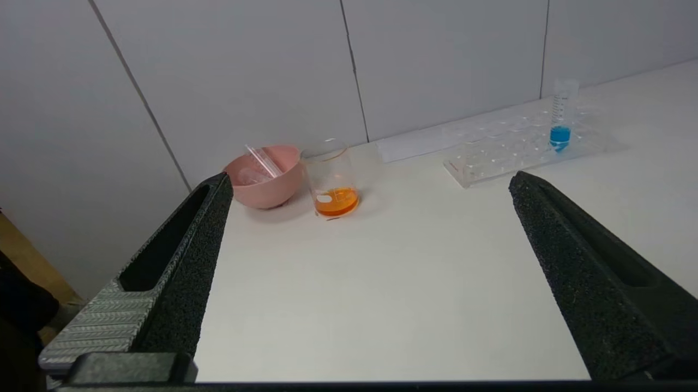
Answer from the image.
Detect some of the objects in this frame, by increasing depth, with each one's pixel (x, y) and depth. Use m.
1. plastic centrifuge tube: [563, 112]; 0.525 m
2. glass beaker: [334, 191]; 0.542 m
3. pink bowl: [273, 193]; 0.581 m

